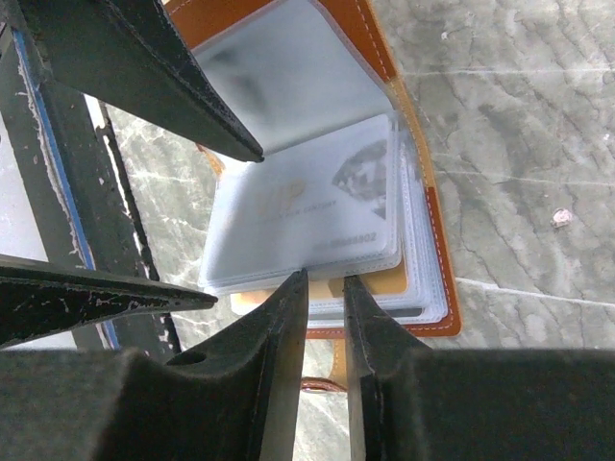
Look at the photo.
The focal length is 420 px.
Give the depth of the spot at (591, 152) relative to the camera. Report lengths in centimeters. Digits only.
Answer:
12.4
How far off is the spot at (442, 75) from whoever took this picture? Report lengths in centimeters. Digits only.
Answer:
14.7
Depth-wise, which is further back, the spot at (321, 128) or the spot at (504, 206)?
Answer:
spot at (321, 128)
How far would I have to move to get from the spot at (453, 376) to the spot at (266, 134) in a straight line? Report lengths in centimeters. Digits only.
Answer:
15.4
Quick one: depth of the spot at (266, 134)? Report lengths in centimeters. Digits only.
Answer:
17.4
